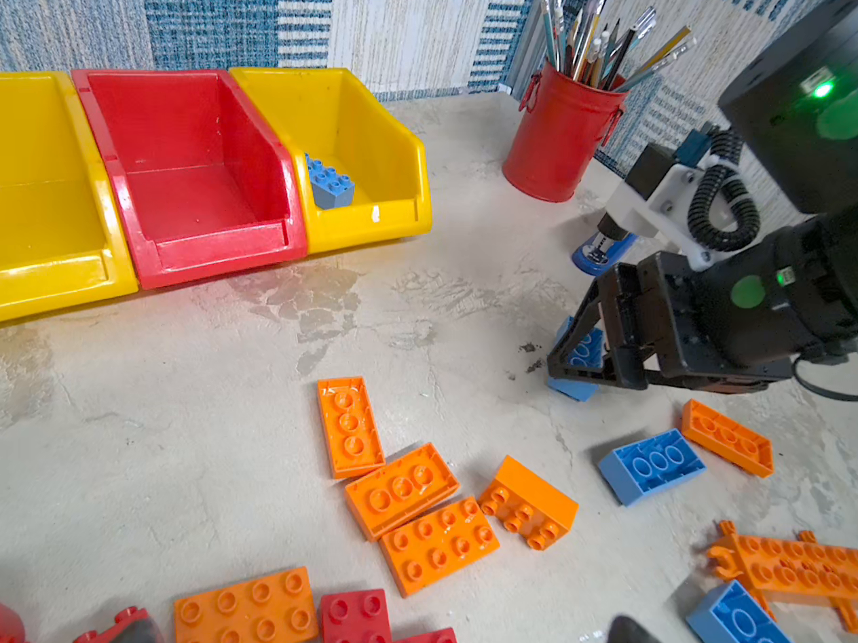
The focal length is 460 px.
**On which side of the orange lego seen at (235, 622) does the gripper appear in the picture, right or left?**
right

**In camera-relative terms, what left/right, up/down and forward/back movement carries the orange brick seen at (438, 544) to the position of the orange lego seen at (235, 622)?**
left: 10.1 cm, then down: 2.0 cm, then back: 4.3 cm

